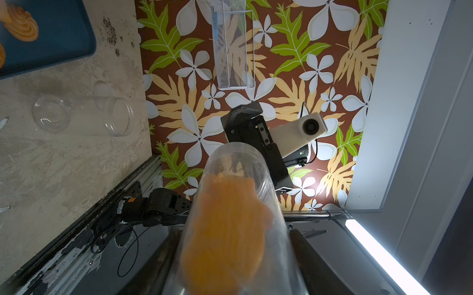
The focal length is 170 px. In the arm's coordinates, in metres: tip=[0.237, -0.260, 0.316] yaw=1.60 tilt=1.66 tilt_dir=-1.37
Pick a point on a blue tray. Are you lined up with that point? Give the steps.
Blue tray: at (64, 42)
Where the gripper would land if lowered vertically: left of the image
Error right in the image ≈ -0.288 m (measured parallel to the ground, though from here the point appears right of the landing spot)
Error up in the image ≈ -0.158 m
Image right, in the arm's axes = (cos(yaw), sin(yaw)) = (cos(1.60), sin(1.60)) = (-0.029, 1.000)
Image up, in the arm's axes = (-sin(yaw), cos(yaw)) = (-1.000, -0.029)
Move = error right × image right + error up × image up = -0.288 × (-0.029, 1.000) + (-0.158) × (-1.000, -0.029) = (0.166, -0.283) m
New position = tip + move = (0.237, -0.260) + (0.166, -0.283) = (0.403, -0.543) m
Distance to move = √(0.166² + (-0.283)²) = 0.328 m
Lined up (within 0.02 m)? 0.328 ≥ 0.02, so no
